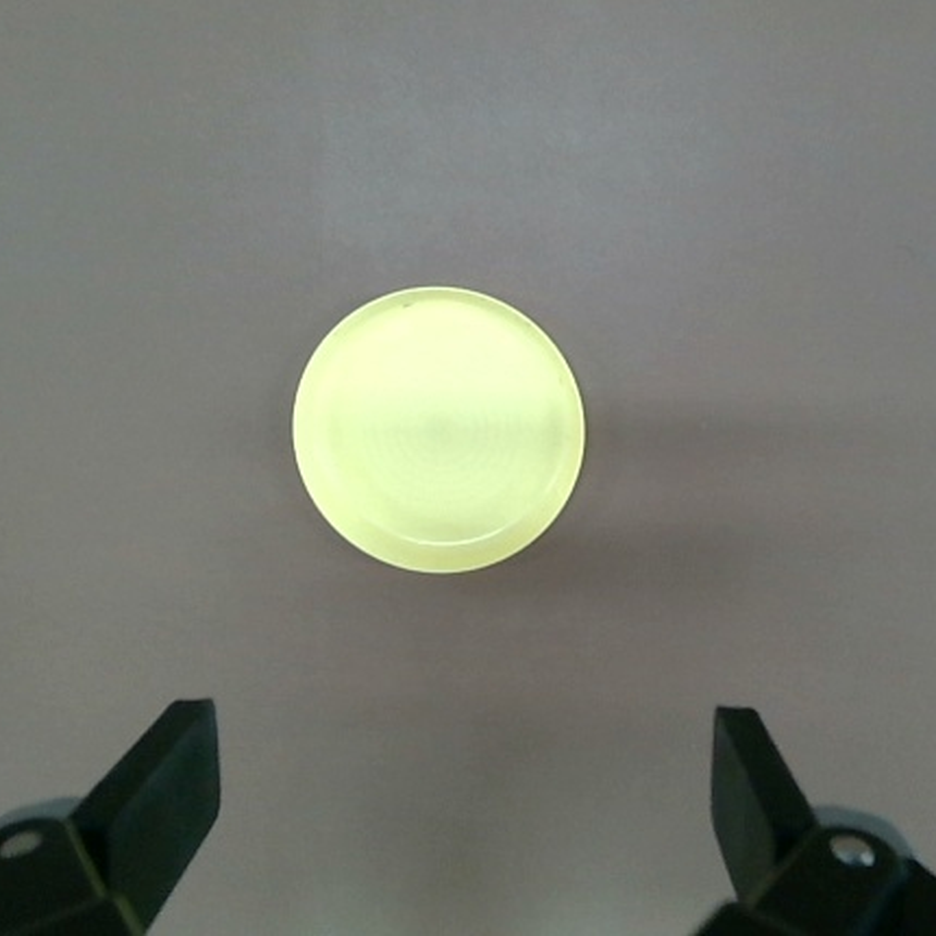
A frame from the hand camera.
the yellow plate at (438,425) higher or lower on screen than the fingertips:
Higher.
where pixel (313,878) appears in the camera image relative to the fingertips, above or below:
Below.
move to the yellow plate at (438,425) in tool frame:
Left: 4.4 centimeters / up: 0.9 centimeters / forward: 39.2 centimeters.
